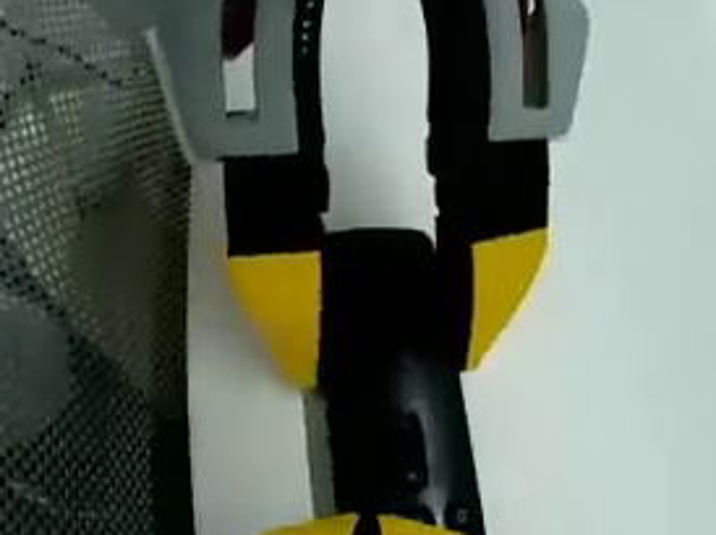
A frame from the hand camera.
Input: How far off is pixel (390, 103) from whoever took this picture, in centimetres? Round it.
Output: It's about 21 cm away.
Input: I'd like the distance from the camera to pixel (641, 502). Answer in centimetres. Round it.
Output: About 15 cm.
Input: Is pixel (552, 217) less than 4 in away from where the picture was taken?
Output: no
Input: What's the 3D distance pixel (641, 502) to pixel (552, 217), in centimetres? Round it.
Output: Roughly 11 cm in a straight line.
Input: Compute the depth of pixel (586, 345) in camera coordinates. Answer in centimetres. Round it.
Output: 17 cm or so.
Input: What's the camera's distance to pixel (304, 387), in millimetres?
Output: The depth is 154 mm.
